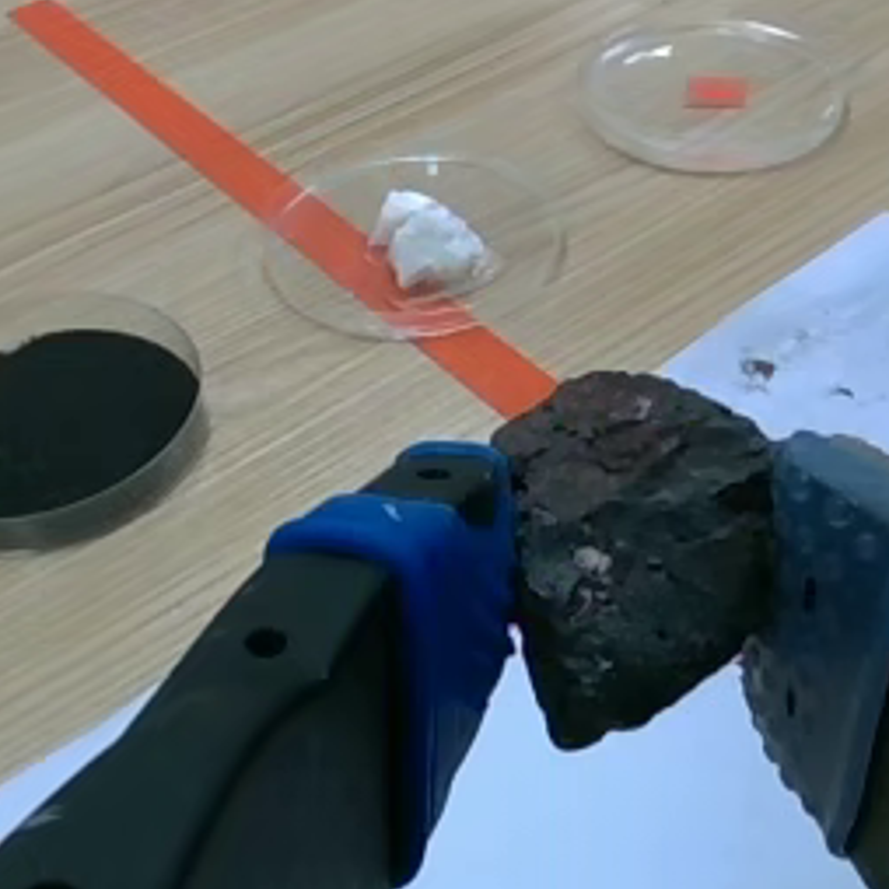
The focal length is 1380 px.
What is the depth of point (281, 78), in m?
0.494
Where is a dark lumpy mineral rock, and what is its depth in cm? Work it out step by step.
Pixel: (645, 481)
Opposite edges: (623, 377), (669, 706)
Apparent size = sqrt((669 - 623)**2 + (706 - 377)**2) = 332 px
Physical size ~ 3.4 cm
Distance = focal length * physical size / apparent size = 1380 * 3.4 / 332 = 14.1 cm
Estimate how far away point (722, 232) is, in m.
0.423
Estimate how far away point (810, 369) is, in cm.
37.5
